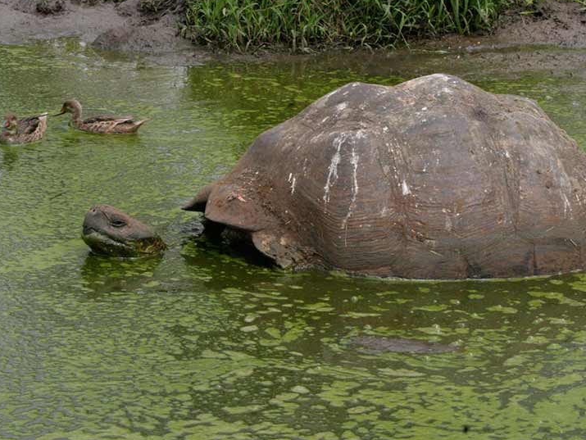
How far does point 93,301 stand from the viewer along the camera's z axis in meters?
4.83

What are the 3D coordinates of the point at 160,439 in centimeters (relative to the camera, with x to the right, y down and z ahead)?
(-41, 67, 377)

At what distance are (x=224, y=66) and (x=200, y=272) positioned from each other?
395cm

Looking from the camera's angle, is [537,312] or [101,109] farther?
[101,109]

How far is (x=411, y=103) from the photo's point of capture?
5.23 meters

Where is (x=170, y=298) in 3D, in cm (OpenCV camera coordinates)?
(-49, 31, 487)

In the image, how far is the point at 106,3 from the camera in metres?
10.0

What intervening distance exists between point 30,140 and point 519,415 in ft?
12.8

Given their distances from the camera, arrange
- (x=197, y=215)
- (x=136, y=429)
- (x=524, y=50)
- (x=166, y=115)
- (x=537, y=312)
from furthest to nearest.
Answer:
(x=524, y=50) > (x=166, y=115) > (x=197, y=215) > (x=537, y=312) > (x=136, y=429)

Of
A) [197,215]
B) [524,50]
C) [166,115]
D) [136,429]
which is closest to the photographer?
[136,429]

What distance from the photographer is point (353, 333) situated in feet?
14.9

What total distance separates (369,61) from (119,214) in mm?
4108

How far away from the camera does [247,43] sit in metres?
9.17

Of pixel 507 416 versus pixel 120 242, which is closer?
pixel 507 416

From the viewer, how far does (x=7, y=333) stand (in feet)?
14.9

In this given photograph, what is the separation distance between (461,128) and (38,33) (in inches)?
215

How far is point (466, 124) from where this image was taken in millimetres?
5133

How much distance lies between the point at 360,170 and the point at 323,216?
24cm

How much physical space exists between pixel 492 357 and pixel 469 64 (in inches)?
188

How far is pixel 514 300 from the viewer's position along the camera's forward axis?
15.9 ft

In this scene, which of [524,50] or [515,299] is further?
[524,50]

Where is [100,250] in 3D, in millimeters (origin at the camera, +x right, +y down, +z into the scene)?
(-824, 130, 5274)

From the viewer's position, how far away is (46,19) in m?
9.87
